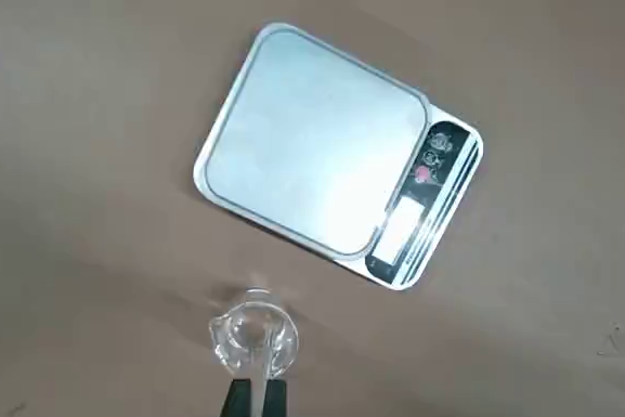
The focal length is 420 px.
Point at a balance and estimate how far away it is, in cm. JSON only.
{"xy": [315, 183], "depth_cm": 32.3}
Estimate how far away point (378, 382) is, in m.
0.379
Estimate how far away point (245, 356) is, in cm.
30.1
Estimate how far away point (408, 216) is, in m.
0.343
